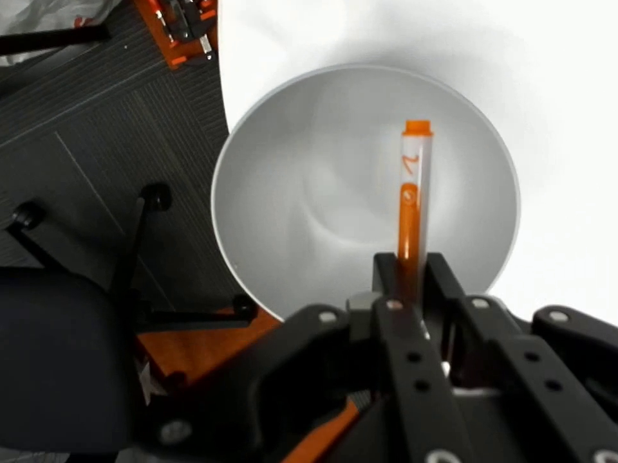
The spot at pixel (179, 73) and the spot at pixel (500, 437): distance? Answer in cm.
around 107.8 cm

How far does the spot at pixel (389, 278) lie from the point of view of this shot? Answer in cm.
around 14.6 cm

Which one is closer up, the spot at pixel (322, 96) or the spot at pixel (500, 437)?
the spot at pixel (500, 437)

how much farther is the spot at pixel (143, 91) compared to the spot at pixel (241, 243)
Answer in cm.
around 77.6 cm

